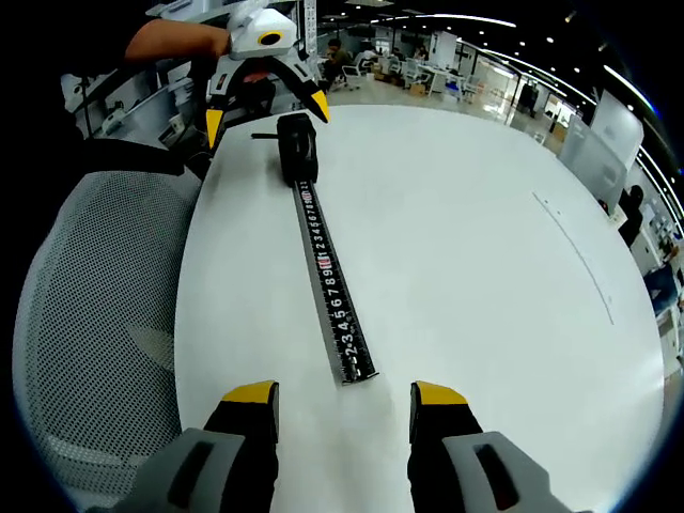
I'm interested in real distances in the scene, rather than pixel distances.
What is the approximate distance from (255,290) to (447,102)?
163.53 inches

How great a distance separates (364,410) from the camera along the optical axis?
13.7cm

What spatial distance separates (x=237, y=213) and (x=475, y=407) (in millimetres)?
306

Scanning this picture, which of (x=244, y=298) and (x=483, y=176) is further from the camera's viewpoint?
(x=483, y=176)

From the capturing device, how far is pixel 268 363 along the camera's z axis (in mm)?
153

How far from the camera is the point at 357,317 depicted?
0.17m

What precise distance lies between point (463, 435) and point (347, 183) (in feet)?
0.89

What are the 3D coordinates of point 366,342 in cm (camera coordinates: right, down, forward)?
(1.6, 5.4, 16.5)

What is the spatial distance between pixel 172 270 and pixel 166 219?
80 mm

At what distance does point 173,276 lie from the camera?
0.23 m

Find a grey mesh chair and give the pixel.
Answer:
(96,299)

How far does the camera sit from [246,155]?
0.31 meters

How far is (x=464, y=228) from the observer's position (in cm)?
23.6

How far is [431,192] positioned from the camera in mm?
266

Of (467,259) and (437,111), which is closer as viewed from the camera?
(467,259)

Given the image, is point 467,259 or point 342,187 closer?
point 467,259

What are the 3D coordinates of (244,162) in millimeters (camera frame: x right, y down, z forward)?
(-157, -168, 298)

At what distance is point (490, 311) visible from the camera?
18.1 cm
